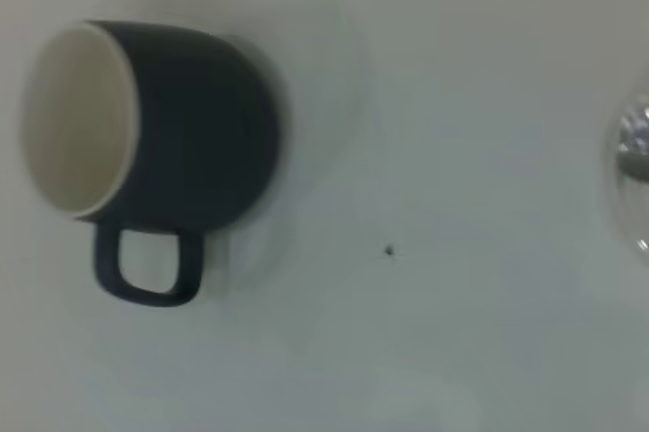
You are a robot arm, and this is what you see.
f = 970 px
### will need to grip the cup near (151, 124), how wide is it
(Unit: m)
about 0.108 meters

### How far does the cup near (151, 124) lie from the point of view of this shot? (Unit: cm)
about 38.6 centimeters

